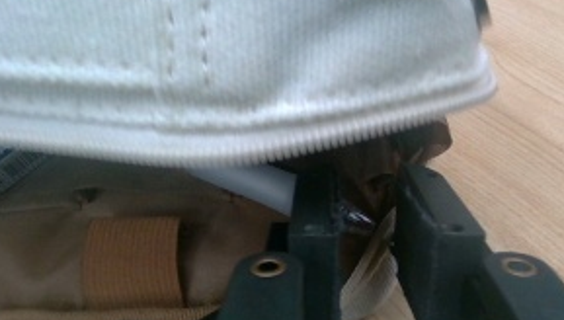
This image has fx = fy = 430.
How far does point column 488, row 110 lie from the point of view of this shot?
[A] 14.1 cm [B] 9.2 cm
A
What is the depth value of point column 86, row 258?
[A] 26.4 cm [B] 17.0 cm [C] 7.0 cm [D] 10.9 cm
D
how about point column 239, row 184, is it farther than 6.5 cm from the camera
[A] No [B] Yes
B
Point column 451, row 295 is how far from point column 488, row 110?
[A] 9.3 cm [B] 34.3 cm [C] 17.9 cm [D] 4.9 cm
A
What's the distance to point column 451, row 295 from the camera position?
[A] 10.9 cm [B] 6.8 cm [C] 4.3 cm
B
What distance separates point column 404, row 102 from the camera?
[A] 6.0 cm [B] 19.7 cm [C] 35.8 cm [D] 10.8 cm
A
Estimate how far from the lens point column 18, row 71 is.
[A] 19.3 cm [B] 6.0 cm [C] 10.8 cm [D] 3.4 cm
B
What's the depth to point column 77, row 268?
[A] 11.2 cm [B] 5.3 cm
A
